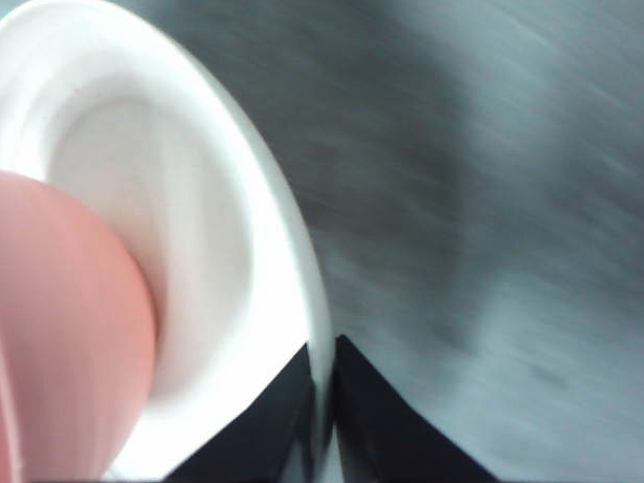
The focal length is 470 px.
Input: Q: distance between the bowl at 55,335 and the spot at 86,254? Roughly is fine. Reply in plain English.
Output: About 3 cm, straight-line.
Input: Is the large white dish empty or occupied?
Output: Occupied
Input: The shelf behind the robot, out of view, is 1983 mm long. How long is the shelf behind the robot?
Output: 1983 mm
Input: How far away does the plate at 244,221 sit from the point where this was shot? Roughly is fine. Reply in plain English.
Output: It's about 13 cm away.
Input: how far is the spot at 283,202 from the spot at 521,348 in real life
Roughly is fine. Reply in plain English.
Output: About 8 cm apart.
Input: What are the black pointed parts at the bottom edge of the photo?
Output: Gripper
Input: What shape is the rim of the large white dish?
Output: The rim is curved, like part of a circle or oval.
